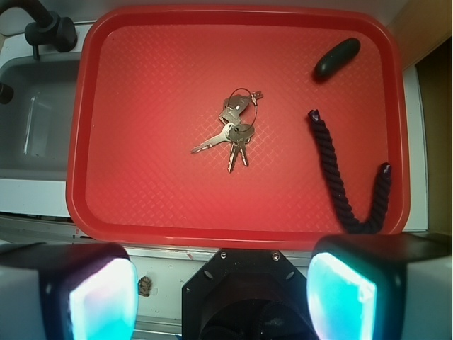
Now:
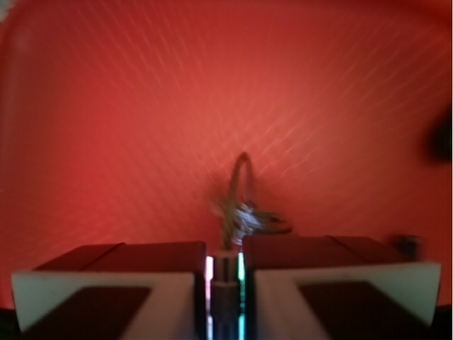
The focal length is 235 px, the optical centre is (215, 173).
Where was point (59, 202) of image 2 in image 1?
[132, 126]
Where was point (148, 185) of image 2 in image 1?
[182, 110]
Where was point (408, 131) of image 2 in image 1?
[303, 71]
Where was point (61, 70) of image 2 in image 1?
[128, 58]
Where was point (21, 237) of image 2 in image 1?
[106, 151]
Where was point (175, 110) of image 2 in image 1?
[192, 73]
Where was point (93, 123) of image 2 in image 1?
[149, 83]
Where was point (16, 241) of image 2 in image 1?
[102, 153]
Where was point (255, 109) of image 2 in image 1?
[230, 68]
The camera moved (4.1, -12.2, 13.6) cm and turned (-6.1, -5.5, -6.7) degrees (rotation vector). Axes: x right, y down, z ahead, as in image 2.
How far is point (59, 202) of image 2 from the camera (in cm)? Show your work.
In image 1: (132, 126)
Lens distortion: too large to triangulate
Depth by eye ≈ 15.8 cm
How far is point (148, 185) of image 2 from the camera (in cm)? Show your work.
In image 1: (182, 110)
Lens distortion: small
Corrected for the turn = (182, 110) rotated by (6.1, 5.5, 6.7) degrees = (213, 81)
Parallax in y = 81 - 185 = -104 px
Pixels from centre = 81 - 173 = -92 px
Depth = (focal length * move down - pixels from centre * move ahead) / parallax = (235 * (-12.2) - (-92) * 13.6) / (-104) = (-2867 - (-1251.2)) / (-104) = -1615.8 / (-104) = 15.5 cm
